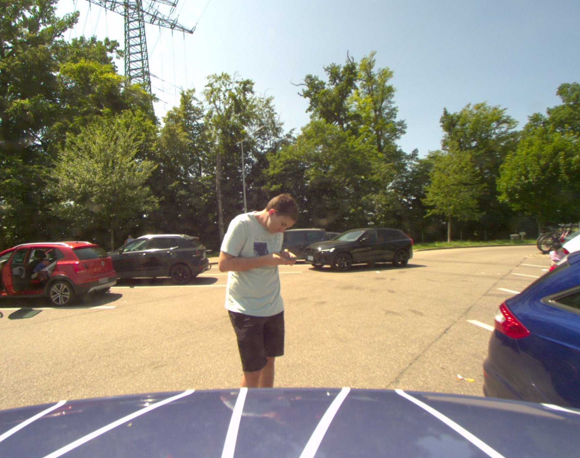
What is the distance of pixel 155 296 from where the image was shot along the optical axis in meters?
7.84

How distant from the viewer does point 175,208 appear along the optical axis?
21.5m

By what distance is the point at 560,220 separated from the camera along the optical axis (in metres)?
42.0

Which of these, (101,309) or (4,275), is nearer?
(4,275)

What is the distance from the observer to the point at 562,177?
26.8 metres

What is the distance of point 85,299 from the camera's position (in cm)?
624

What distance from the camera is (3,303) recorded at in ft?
17.8

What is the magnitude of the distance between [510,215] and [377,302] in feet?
144

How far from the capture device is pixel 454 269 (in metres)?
13.2

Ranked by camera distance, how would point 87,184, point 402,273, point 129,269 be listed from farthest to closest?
point 87,184 > point 402,273 > point 129,269

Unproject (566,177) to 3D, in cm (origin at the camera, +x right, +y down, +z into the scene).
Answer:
(2061, -387, 2672)

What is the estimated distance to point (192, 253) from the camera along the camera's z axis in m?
9.27

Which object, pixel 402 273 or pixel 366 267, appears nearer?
pixel 402 273

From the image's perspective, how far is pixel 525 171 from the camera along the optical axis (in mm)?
28389

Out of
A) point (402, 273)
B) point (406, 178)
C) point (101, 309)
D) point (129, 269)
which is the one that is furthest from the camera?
point (406, 178)

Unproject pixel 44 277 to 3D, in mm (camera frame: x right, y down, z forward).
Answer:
(-5744, 1140, 6230)

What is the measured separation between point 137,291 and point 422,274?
32.7 ft

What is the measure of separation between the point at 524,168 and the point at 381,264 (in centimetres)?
2299

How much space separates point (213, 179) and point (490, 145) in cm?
3488

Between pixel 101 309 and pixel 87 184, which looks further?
pixel 87 184

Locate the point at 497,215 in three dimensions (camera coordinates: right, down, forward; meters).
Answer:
(24.26, -1.49, 40.59)

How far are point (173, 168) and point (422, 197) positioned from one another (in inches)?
1066

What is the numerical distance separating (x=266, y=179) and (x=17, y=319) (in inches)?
888
